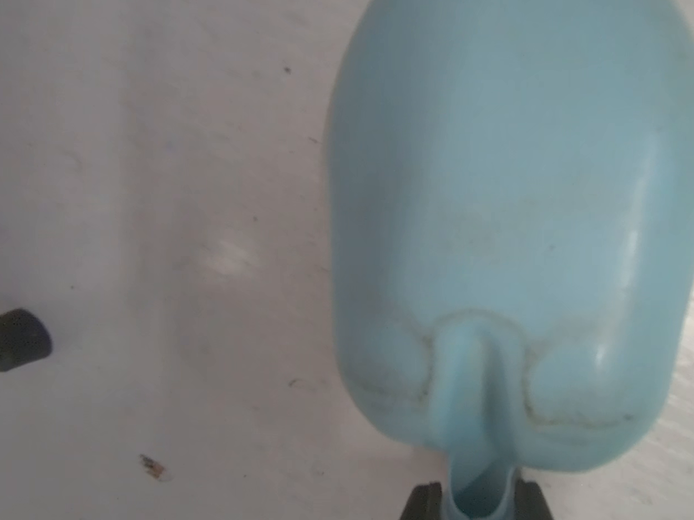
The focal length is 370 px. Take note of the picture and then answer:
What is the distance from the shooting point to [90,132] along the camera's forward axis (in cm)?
11.5

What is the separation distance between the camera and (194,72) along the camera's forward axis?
97mm

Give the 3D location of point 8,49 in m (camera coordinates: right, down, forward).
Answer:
(-0.077, -0.047, 0.118)

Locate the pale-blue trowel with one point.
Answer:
[521,187]

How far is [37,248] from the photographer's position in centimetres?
13.7

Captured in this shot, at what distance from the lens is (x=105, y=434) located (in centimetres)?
15.6

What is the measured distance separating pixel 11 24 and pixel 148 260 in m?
0.057

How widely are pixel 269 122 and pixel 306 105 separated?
1.0cm

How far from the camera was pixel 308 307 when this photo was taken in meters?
0.101

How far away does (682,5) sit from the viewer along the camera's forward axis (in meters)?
0.051

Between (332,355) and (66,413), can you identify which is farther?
(66,413)

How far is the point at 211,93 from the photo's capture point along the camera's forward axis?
0.317 feet

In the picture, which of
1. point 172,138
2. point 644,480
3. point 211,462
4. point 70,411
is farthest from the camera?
point 70,411

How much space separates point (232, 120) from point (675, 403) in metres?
0.116

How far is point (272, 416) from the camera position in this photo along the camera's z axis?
11.8cm

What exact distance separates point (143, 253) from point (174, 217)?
0.054 ft

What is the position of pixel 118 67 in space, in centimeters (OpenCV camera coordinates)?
(-4.9, -4.1, 10.6)

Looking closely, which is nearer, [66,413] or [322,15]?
[322,15]
